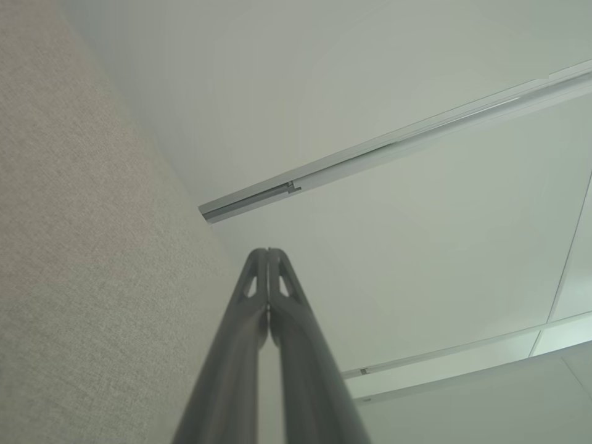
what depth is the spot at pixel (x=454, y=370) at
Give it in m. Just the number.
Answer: 1.331
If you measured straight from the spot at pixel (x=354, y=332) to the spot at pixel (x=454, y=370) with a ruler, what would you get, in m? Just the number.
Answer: 0.543
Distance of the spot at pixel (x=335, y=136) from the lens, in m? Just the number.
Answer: 0.698
